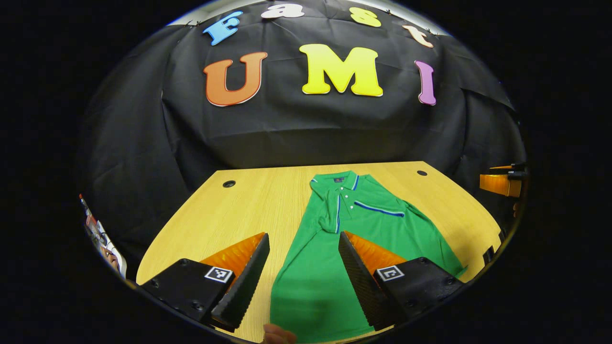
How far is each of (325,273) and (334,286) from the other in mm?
35

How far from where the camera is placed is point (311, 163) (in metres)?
0.661

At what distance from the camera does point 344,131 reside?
1.893ft

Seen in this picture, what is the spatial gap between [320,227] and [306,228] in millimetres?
29

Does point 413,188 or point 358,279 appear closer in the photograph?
point 358,279

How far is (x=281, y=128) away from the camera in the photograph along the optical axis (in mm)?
584

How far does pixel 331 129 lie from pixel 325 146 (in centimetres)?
8.8

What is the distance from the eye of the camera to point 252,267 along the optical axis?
86 mm

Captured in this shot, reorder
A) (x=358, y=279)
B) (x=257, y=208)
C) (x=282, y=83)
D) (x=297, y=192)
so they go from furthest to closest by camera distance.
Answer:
(x=282, y=83), (x=297, y=192), (x=257, y=208), (x=358, y=279)

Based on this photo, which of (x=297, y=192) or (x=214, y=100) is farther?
(x=214, y=100)

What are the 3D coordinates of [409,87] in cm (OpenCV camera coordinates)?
(49.0, -46.5, 46.8)

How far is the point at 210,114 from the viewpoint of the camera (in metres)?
0.537

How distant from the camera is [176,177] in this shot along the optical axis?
1.864ft

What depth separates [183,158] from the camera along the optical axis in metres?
0.595

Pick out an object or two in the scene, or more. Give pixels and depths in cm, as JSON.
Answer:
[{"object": "placket", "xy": [346, 198], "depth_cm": 40.9}, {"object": "wooden table", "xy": [229, 224], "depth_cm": 33.0}, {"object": "green polo shirt", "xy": [334, 258], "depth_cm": 23.7}]

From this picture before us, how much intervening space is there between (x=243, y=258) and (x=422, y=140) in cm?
87.1

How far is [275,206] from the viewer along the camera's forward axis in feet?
1.317

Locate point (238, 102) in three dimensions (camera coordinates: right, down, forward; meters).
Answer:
(-0.281, -0.349, 0.532)
